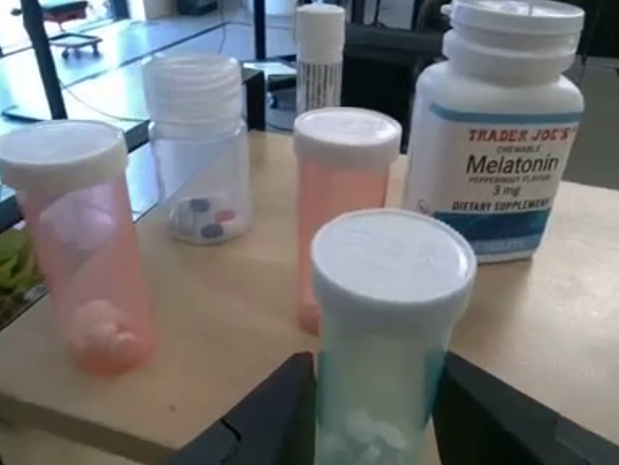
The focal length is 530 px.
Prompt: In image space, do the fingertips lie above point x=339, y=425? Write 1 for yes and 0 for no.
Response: 1

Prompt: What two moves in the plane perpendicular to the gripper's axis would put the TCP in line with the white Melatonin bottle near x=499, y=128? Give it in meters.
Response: right 0.040 / up 0.044

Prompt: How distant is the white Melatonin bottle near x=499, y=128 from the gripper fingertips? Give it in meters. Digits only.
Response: 0.092

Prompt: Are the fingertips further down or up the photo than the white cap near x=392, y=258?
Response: down

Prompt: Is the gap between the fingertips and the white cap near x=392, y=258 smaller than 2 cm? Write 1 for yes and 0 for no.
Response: 0

